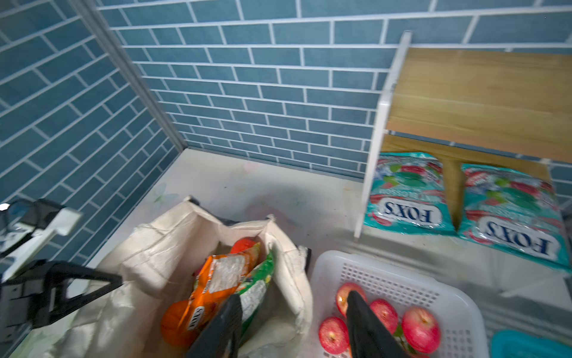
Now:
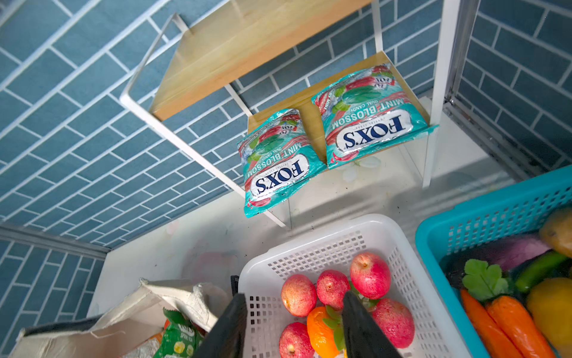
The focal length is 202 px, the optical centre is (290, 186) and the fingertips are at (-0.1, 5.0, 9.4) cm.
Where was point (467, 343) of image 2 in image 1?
out of view
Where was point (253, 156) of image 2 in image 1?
[391, 179]
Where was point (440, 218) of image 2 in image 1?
[522, 338]
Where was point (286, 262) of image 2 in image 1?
[358, 271]
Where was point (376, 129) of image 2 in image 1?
[520, 236]
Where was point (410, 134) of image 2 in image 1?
[550, 263]
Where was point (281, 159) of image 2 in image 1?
[417, 200]
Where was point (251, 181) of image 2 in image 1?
[381, 199]
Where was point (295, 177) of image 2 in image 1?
[421, 222]
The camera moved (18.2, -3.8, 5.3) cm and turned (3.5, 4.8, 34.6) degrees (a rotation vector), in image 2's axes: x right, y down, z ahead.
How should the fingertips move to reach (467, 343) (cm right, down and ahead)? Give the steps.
Same point in image 1: out of view, so can't triangulate
Depth by eye: about 20.3 cm
Right of the camera: about 17.9 cm
Down from the camera: about 14.8 cm
From the fingertips = (right, down, depth) - fingertips = (17.9, 14.8, 20.3) - (-0.1, 5.0, 9.4) = (18.0, 9.8, 10.9) cm
Between the fingers? no
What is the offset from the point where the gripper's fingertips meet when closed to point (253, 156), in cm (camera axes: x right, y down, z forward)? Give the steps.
Same point in image 1: (391, 179)
Lens distortion: small
With the camera's turn undone = (391, 179) rotated by (-3.5, -4.8, -34.6) degrees = (354, 142)
Shift in x = 354 - 253 = 101 px
Pixels from centre = 354 - 290 = 64 px
Depth = (focal length * move right - pixels from centre * move ahead) / shift = (202 * 18.2 - 64 * 5.3) / 101 = (3676.4 - 339.2) / 101 = 3337.2 / 101 = 33.0 cm
Right of the camera: about -6.1 cm
Down from the camera: about -4.7 cm
From the fingertips = (right, down, depth) - fingertips = (-6.1, -4.7, 33.0) - (-0.1, 5.0, 9.4) = (-6.0, -9.7, 23.6) cm
Between the fingers? no
